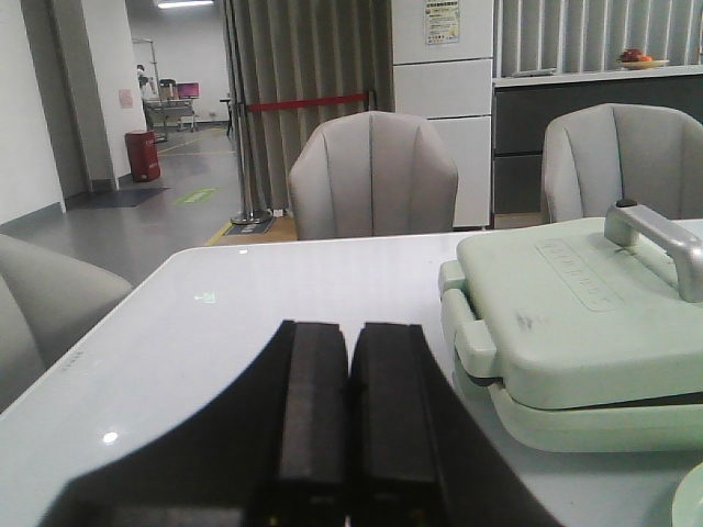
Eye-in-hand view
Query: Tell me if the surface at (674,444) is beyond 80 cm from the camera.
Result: No.
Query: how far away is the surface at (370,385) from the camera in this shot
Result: Approximately 8.9 cm.
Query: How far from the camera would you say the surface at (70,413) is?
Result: Approximately 48.4 cm.
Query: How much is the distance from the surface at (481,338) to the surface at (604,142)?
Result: Approximately 113.6 cm.
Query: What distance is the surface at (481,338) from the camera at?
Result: Approximately 39.5 cm.
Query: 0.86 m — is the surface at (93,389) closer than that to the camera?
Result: Yes.
